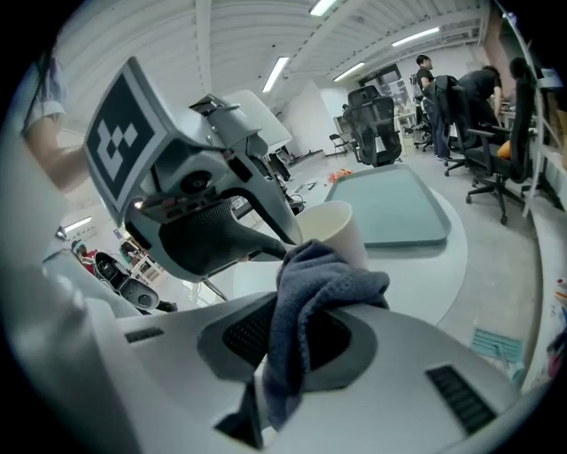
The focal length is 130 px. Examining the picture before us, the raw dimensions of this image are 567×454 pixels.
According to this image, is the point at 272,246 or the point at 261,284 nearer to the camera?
the point at 272,246

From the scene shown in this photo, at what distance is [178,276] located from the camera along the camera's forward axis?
0.223ft

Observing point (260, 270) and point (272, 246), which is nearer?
point (272, 246)

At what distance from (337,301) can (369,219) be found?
209mm

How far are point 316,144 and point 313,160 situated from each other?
601 mm

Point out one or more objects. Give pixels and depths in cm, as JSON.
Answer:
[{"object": "mug", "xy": [332, 227], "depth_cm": 15.6}]

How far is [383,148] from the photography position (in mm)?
1073

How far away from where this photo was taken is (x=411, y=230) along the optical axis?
160mm

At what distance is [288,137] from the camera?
28.1cm

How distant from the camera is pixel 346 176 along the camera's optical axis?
436mm

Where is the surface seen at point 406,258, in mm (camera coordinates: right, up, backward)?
(154, -43, -138)

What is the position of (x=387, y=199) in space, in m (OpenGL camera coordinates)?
(0.217, 0.057, -0.248)

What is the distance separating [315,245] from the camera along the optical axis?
113 millimetres

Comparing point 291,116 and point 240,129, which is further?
point 291,116

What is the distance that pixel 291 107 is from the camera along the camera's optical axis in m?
3.780

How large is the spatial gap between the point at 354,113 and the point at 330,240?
153.4 cm

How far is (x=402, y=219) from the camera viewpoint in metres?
0.186

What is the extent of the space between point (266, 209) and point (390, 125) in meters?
1.630
